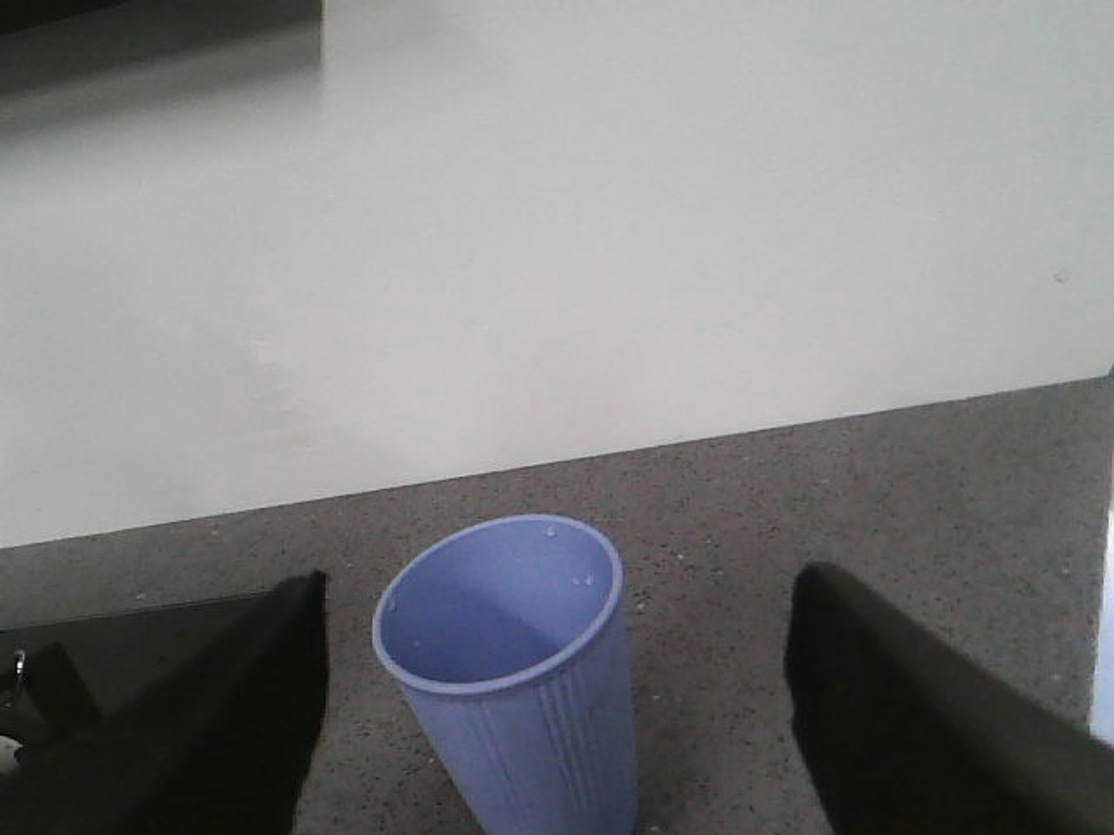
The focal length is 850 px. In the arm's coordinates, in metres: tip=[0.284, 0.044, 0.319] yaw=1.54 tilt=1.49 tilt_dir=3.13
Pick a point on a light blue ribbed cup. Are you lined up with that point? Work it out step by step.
Light blue ribbed cup: pixel (500, 630)
Where the gripper would land if lowered straight down: below the picture
Offset right in the picture ≈ -0.056 m
Offset up in the picture ≈ 0.169 m
Picture right, in the arm's axes = (cos(yaw), sin(yaw)) = (cos(1.54), sin(1.54)) = (0.031, 1.000)
Picture up, in the arm's axes = (-sin(yaw), cos(yaw)) = (-1.000, 0.031)
Move = offset right · picture right + offset up · picture up = -0.056 · (0.031, 1.000) + 0.169 · (-1.000, 0.031) = (-0.171, -0.051) m
Goal = tip + move = (0.284, 0.044) + (-0.171, -0.051) = (0.113, -0.007) m
Distance to move = √((-0.171)² + (-0.051)²) = 0.178 m
Lined up (within 0.02 m)? 0.178 ≥ 0.02, so no
